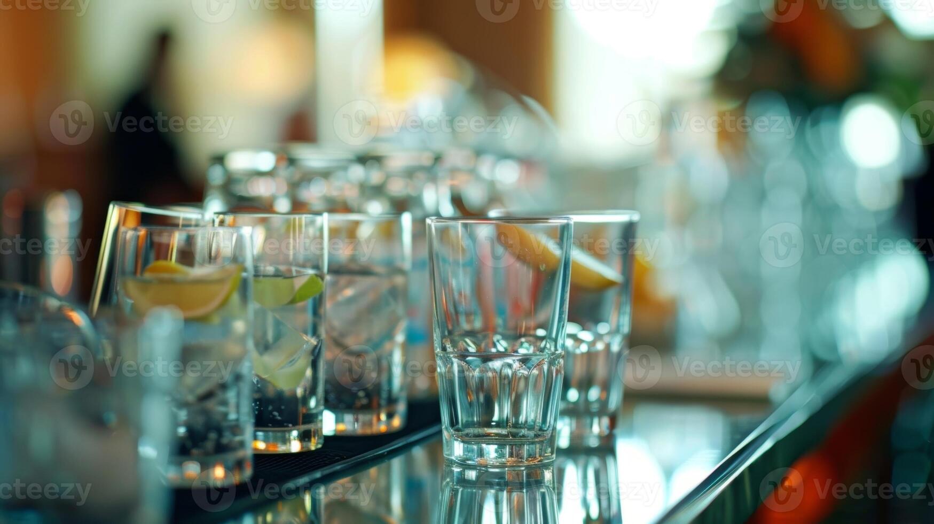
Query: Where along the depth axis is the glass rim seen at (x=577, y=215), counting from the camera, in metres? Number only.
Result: 0.902
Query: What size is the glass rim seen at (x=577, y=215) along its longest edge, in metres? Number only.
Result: 0.087
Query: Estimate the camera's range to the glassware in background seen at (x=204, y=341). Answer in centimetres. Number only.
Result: 74.8
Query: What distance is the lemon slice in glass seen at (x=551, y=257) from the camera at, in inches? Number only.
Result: 32.3
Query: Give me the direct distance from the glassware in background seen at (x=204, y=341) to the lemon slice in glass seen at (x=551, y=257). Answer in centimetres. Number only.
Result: 18.7
